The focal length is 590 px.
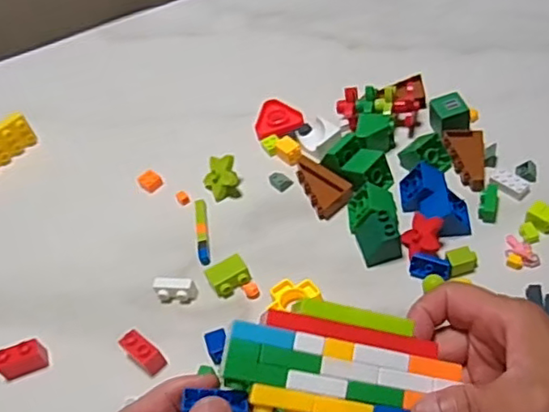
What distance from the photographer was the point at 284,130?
0.607m

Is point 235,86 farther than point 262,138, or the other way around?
point 235,86

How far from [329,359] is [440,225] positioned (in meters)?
0.217

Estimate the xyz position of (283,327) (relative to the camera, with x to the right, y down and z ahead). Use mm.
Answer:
(5, 62, 296)

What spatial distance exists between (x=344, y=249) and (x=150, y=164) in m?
0.224

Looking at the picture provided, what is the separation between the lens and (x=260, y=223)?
1.777 feet

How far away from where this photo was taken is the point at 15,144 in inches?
25.64

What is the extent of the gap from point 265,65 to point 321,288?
319mm

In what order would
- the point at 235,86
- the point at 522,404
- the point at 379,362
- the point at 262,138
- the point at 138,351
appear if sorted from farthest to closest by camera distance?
the point at 235,86, the point at 262,138, the point at 138,351, the point at 379,362, the point at 522,404

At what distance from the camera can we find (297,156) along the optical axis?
57.3 centimetres

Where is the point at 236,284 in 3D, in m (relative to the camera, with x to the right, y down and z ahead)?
(-0.029, 0.065, 0.485)

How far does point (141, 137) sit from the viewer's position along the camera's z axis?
0.659 meters

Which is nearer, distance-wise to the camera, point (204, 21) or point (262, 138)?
point (262, 138)

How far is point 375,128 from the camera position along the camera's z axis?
552 mm

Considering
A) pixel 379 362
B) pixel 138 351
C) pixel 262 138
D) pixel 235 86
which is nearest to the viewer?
pixel 379 362

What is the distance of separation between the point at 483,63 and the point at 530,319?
0.404m

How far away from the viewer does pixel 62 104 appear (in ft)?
2.265

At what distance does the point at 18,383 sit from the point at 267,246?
8.70 inches

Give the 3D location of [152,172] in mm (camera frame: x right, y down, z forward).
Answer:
(-110, -28, 586)

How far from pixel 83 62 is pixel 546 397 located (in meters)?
0.631

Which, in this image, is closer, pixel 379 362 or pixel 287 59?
pixel 379 362

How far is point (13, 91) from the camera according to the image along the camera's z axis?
0.699 m

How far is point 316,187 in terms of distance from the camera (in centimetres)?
54.1
